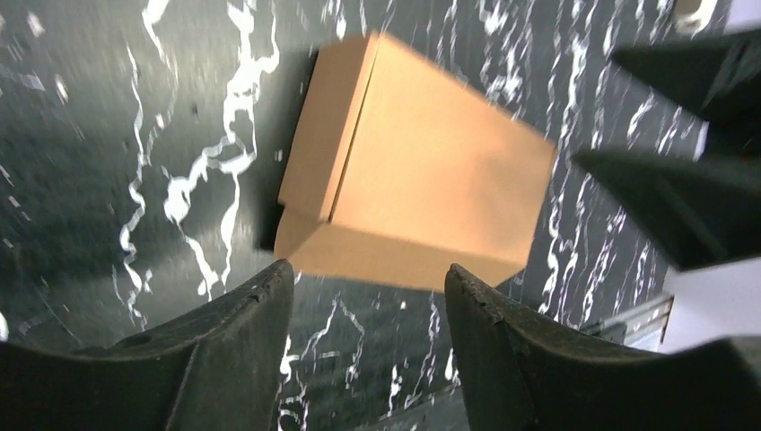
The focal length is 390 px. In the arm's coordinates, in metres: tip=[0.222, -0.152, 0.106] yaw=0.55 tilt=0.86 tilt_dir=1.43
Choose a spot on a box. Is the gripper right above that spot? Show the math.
Box: pixel (413, 188)
Spot straight below the gripper: (295, 229)
Gap right in the image: about 0.057 m
Gap up in the image: about 0.019 m
Image right, in the arm's axes = (cos(yaw), sin(yaw)) = (cos(0.55), sin(0.55)) = (0.853, 0.523)
Image up, in the arm's axes = (-sin(yaw), cos(yaw)) = (-0.523, 0.853)
Move = gap right * image right + gap up * image up = 0.057 * (0.853, 0.523) + 0.019 * (-0.523, 0.853) = (0.039, 0.046) m
Target = tip + move = (0.222, -0.152) + (0.039, 0.046) = (0.261, -0.106) m
Length of the move = sqrt(0.039^2 + 0.046^2) = 0.060 m
Lined up (within 0.02 m)? 0.060 >= 0.02, so no
